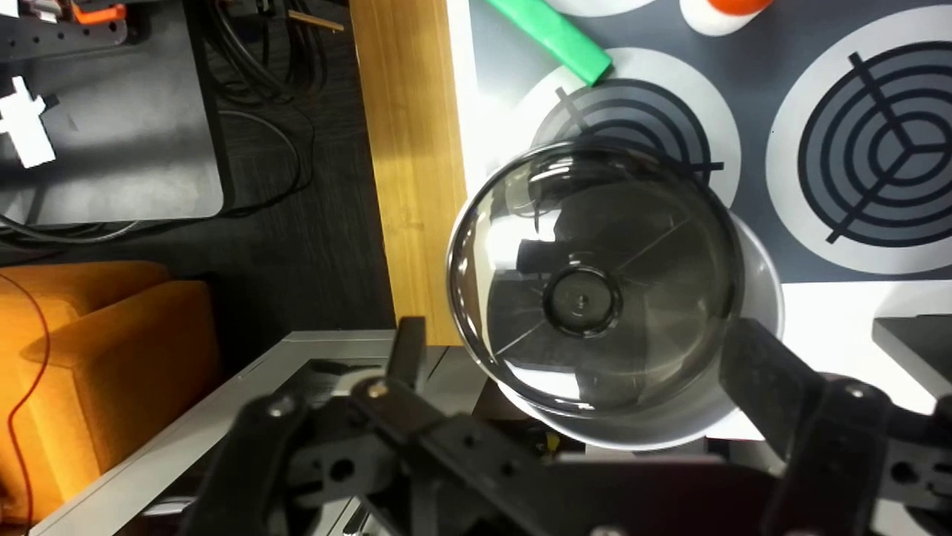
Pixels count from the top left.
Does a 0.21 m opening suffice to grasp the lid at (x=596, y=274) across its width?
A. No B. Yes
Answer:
B
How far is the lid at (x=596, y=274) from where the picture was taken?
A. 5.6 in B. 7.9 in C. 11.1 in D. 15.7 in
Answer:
B
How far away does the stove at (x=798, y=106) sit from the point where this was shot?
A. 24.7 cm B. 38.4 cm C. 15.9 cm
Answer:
A
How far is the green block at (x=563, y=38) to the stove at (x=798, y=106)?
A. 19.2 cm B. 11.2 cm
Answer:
B
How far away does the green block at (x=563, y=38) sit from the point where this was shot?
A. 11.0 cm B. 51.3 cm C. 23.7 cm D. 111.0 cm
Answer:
C
